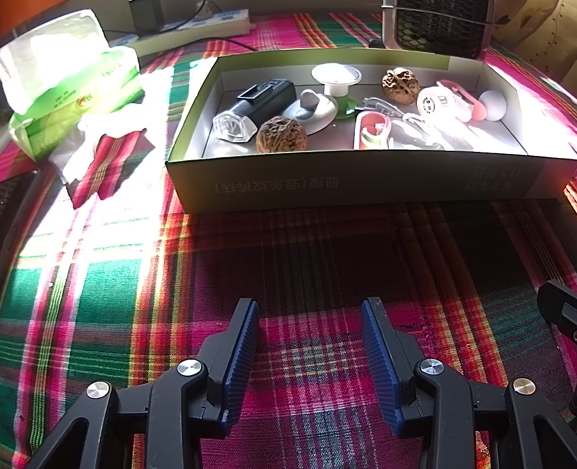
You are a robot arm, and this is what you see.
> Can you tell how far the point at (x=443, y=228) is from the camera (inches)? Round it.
6 inches
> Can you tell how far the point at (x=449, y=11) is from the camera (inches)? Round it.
9 inches
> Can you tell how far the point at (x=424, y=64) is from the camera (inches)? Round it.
9 inches
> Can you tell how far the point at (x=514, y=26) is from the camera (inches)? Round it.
16 inches
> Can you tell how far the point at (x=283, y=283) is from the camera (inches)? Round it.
5 inches
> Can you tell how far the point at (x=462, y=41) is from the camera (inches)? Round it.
9 inches
